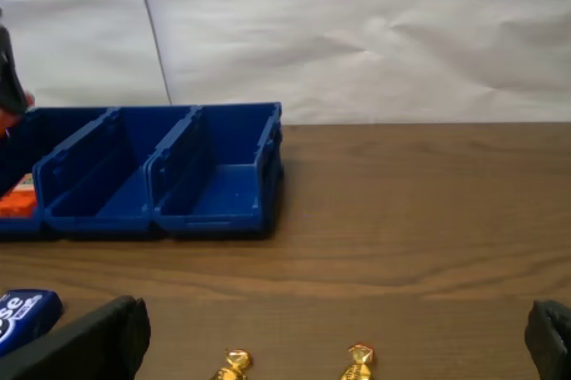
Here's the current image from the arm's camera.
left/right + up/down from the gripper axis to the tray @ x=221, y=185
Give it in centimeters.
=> Move the gripper 14.7 cm to the left and 16.0 cm down.
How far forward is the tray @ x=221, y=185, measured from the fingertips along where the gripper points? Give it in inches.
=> Approximately 13.2 in.
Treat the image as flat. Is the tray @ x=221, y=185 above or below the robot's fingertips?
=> In the image, the tray @ x=221, y=185 is above the robot's fingertips.
